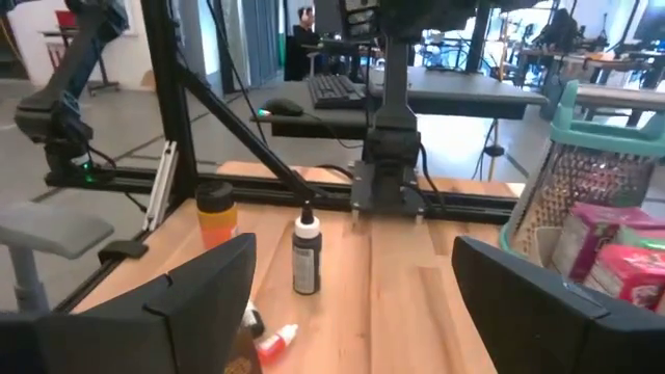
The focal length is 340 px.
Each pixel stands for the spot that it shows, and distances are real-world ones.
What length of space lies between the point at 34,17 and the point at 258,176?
216.27 inches

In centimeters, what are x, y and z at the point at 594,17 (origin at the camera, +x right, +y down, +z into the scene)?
(313.5, -203.7, 395.1)

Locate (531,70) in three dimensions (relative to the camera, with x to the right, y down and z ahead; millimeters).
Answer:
(2509, -1483, 4160)

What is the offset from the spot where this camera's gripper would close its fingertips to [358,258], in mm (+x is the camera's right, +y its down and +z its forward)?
(30, 79, 368)

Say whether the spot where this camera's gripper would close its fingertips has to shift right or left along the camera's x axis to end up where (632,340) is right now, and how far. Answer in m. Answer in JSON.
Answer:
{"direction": "right", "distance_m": 0.035}

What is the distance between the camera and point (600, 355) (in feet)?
0.18

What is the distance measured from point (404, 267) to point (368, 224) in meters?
0.11

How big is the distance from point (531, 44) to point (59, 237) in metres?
4.97

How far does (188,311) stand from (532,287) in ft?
0.23

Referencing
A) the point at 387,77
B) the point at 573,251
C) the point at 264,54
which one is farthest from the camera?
the point at 264,54

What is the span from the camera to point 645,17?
352.4cm

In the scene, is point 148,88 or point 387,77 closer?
point 387,77

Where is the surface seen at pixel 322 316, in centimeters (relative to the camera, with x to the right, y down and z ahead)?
(-0.8, 14.3, 37.9)

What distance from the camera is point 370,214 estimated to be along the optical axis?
1.916ft

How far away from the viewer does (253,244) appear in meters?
0.10

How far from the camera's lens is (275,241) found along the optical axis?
506 millimetres

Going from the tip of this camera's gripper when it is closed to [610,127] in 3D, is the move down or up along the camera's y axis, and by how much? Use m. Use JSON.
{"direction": "up", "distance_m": 0.093}

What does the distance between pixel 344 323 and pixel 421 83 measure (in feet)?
2.58

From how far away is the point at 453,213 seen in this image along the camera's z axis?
1.887 ft

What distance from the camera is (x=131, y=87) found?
193.24 inches

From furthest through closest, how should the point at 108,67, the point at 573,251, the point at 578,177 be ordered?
1. the point at 108,67
2. the point at 578,177
3. the point at 573,251

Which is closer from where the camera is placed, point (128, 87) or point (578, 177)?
point (578, 177)

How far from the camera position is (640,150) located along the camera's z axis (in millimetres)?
378

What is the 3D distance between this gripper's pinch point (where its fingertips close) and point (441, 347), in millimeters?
298

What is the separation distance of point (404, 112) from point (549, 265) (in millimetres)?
291

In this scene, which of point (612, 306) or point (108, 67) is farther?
point (108, 67)

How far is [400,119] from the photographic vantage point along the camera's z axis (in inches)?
20.89
